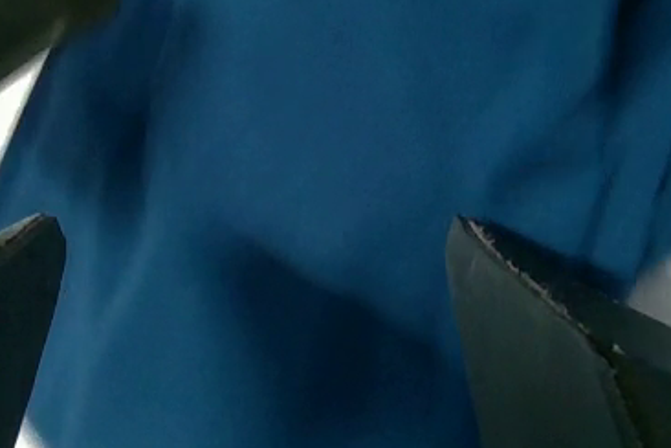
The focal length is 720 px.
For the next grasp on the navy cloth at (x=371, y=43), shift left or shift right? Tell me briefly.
From the hand's current position, the navy cloth at (x=371, y=43) is to the right.
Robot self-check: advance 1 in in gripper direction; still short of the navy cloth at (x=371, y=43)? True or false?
true
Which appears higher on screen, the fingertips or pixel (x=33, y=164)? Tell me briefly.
In the picture, pixel (x=33, y=164) appears higher than the fingertips.
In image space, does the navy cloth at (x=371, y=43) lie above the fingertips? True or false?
True.
